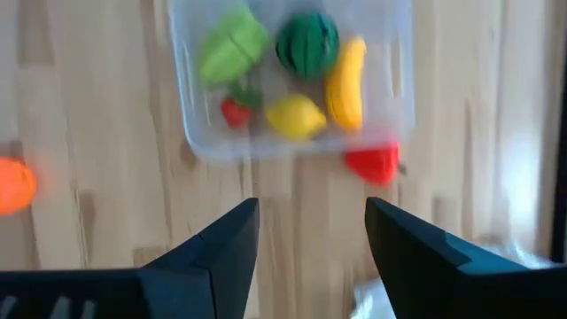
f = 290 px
From the image, the width of the green fruit at (307, 43) is estimated at 0.06 meters.
